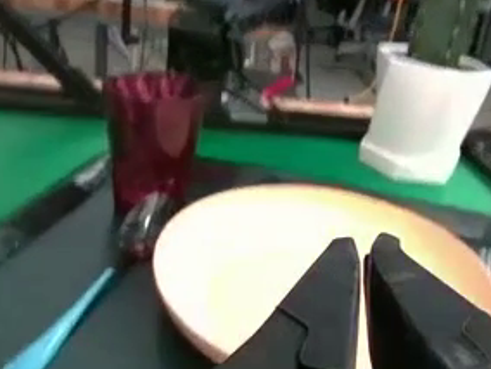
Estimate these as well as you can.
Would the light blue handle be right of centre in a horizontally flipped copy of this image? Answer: Yes.
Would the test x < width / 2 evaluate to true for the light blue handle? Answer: Yes.
